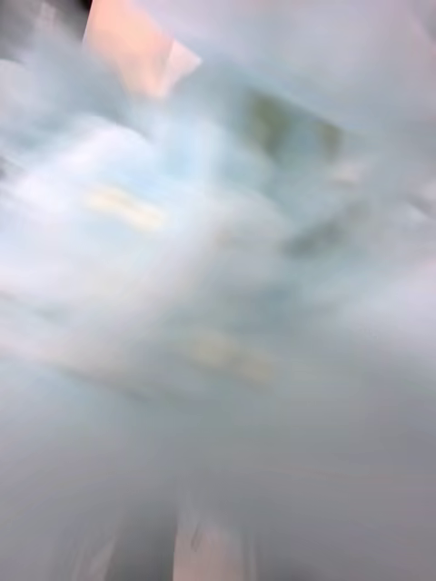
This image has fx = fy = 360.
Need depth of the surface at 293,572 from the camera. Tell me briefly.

21.2 centimeters from the camera.

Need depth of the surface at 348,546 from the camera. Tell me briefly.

20.2 centimeters from the camera.

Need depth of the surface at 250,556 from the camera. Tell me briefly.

21.8 centimeters from the camera.

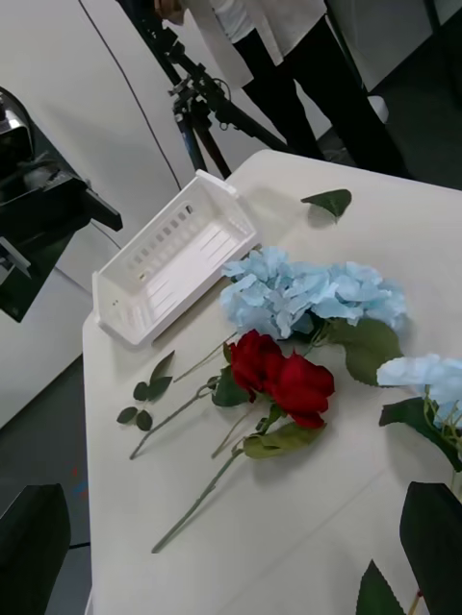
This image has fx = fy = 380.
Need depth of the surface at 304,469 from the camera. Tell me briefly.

41.2 centimeters from the camera.

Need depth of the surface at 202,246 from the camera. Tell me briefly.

89.1 centimeters from the camera.

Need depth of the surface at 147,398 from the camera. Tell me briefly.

67.1 centimeters from the camera.

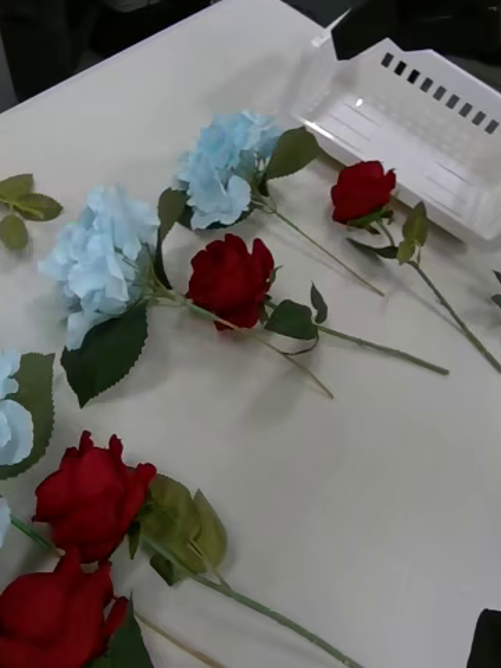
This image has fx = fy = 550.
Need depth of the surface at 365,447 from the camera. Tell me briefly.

51.7 centimeters from the camera.

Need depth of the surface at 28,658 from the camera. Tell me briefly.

28.5 centimeters from the camera.

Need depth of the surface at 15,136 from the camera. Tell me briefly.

58.5 centimeters from the camera.

